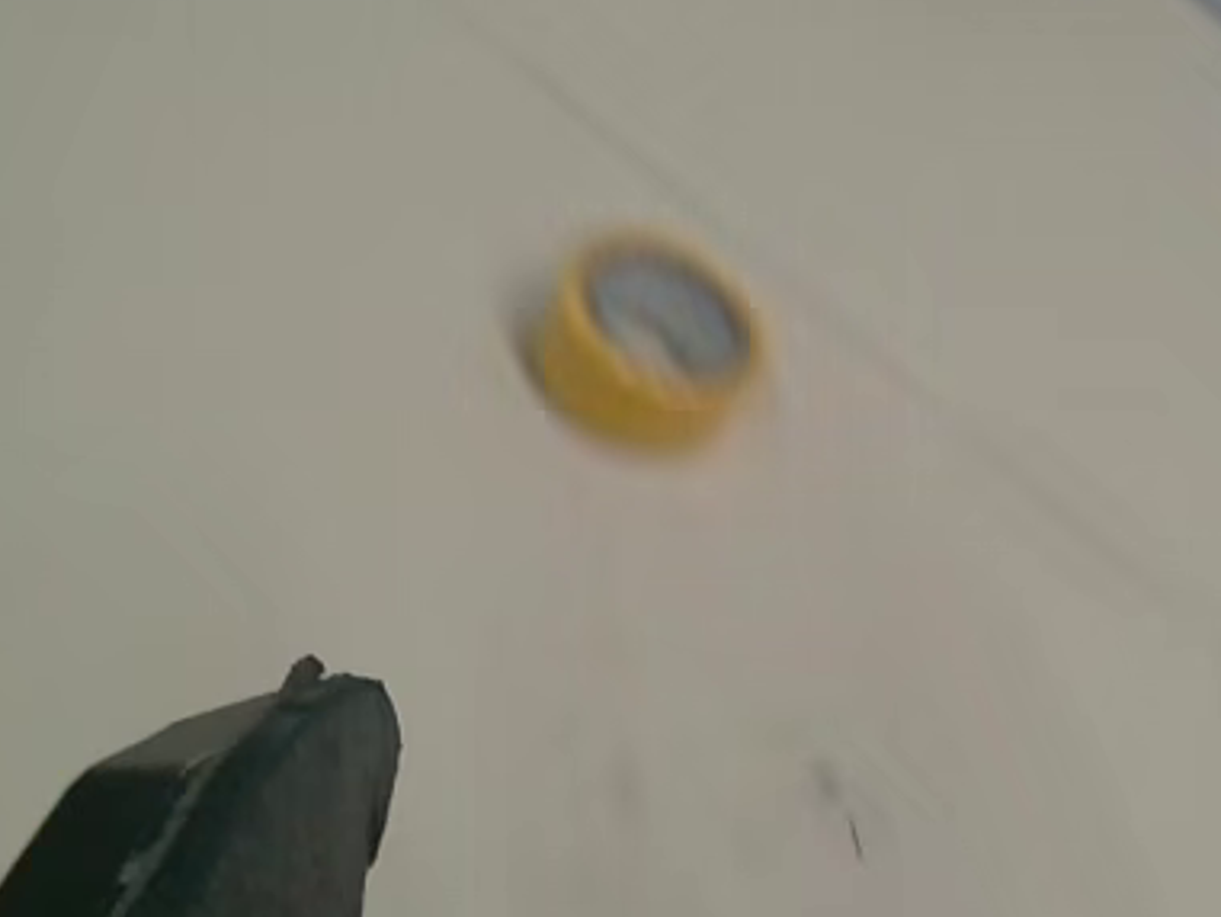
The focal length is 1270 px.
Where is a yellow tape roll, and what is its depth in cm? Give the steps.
Location: (645, 347)
Edges: (561, 281), (729, 409)
Size in pixels = √((729 − 561)² + (409 − 281)²) = 211 px
Actual size ≈ 4.2 cm
Distance from the camera = focal length × actual size / size in pixels = 1270 × 4.2 / 211 = 25.3 cm
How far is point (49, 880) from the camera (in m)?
0.06
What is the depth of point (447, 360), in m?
0.25
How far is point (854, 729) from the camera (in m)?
0.24
